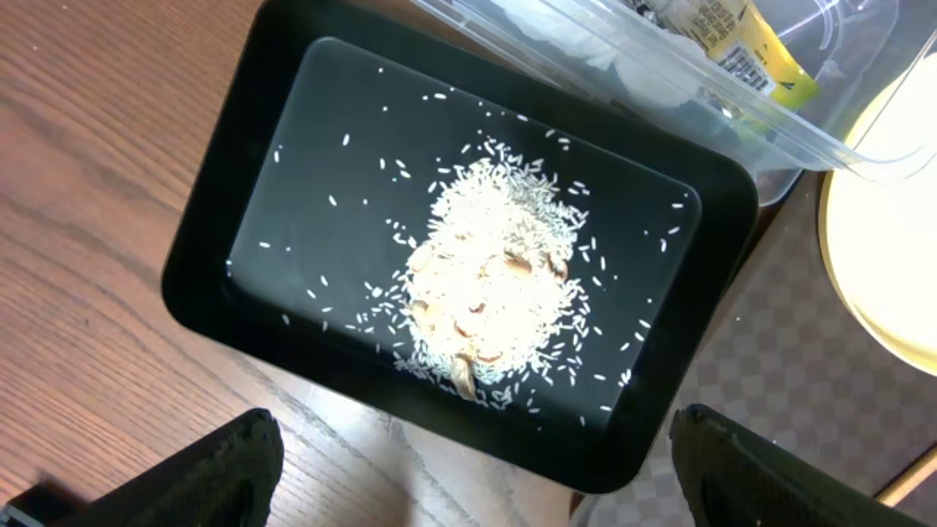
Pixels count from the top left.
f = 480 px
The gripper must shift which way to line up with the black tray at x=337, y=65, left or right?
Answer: Left
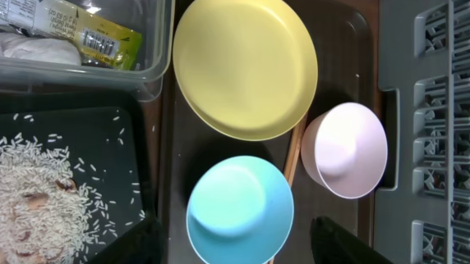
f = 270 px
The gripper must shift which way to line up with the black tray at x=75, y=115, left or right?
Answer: Left
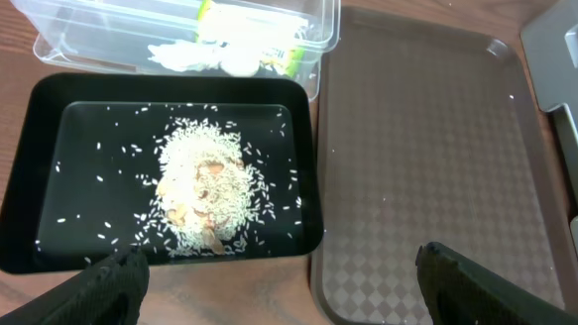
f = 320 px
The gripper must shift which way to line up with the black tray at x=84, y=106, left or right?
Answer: Left
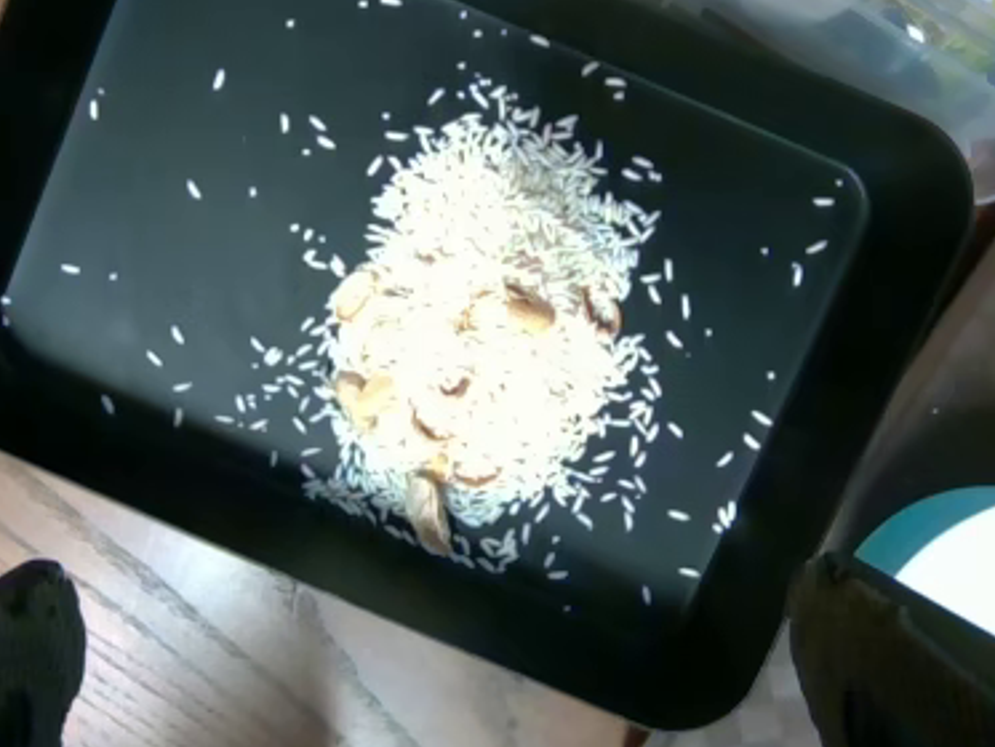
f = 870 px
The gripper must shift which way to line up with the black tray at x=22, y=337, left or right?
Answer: Left
